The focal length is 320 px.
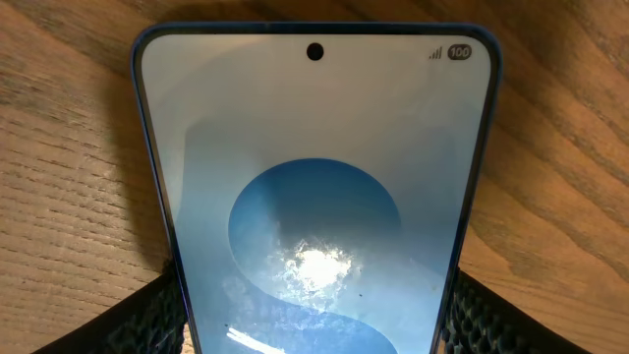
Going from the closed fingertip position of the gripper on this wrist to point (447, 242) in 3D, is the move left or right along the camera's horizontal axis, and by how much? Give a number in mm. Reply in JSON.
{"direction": "right", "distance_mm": 35}

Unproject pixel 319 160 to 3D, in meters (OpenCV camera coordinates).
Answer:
(0.001, -0.004, 0.075)

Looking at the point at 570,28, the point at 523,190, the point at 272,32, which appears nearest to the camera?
the point at 272,32

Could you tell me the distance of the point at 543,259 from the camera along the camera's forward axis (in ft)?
0.397

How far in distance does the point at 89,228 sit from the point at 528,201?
0.441 ft

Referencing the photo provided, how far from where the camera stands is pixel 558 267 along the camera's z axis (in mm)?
124

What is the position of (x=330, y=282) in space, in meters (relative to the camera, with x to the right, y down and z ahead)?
(0.004, 0.029, 0.088)

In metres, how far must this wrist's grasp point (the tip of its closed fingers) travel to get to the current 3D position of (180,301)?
0.041

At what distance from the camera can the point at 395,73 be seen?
0.220 feet

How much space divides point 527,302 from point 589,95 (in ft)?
0.274

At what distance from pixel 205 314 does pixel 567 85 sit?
0.409 feet

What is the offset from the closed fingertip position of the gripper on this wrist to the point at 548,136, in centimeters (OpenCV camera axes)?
(7.3, -4.7, 0.3)

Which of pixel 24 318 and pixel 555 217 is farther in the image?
pixel 555 217

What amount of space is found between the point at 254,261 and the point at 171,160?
3.3 cm

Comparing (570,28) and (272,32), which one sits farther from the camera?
(570,28)

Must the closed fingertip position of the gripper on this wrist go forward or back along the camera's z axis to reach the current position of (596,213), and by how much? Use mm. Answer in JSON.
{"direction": "forward", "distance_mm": 20}

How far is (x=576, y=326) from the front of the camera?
14.3 cm

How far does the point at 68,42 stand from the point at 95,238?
0.049 metres

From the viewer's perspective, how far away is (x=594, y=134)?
0.101 meters

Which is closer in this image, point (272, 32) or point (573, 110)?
point (272, 32)

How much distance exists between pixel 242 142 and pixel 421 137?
0.134ft

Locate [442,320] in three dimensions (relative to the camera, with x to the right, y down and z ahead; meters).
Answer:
(0.037, 0.042, 0.094)

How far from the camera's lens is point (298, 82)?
0.067 metres

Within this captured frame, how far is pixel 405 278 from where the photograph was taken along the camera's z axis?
3.46 inches

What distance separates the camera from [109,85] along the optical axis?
0.072m

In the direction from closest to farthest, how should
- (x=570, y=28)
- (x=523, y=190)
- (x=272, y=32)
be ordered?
(x=272, y=32)
(x=570, y=28)
(x=523, y=190)

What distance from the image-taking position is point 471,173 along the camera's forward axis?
0.253 ft
